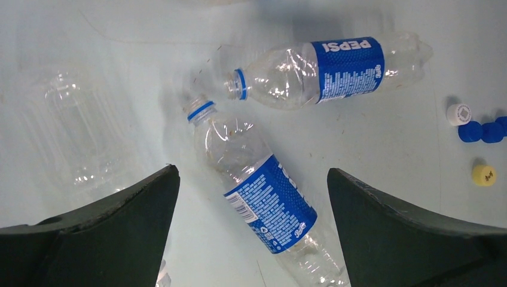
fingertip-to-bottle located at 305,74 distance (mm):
145
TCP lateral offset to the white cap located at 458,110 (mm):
281 right
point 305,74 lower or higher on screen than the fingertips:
higher
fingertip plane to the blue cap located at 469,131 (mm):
156
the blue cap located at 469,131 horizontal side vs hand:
right
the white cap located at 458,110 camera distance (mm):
347
